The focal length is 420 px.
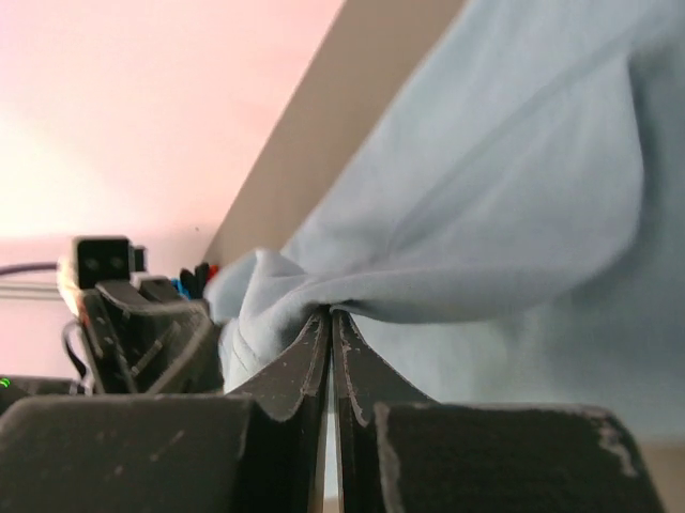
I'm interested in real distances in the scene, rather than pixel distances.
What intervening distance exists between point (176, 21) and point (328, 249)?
27.2 cm

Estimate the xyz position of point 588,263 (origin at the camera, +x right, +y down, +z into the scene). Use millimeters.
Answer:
(95, 1, 160)

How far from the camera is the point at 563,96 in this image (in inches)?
7.22

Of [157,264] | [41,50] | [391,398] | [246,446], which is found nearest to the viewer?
[246,446]

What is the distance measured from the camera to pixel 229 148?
1.897ft

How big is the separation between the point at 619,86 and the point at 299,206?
32.2 centimetres

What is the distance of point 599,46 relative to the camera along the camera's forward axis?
0.563 ft

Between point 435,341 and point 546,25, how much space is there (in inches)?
6.54

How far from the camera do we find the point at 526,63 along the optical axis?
0.664 feet

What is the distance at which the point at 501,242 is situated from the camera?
20.0 cm

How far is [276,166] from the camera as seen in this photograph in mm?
525

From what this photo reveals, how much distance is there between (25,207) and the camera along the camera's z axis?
0.648 meters

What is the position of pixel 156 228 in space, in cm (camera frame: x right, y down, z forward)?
(-33.4, -5.8, 75.2)

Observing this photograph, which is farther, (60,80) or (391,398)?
(60,80)

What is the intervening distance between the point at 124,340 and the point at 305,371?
0.235 metres

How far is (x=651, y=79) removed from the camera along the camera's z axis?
154 millimetres
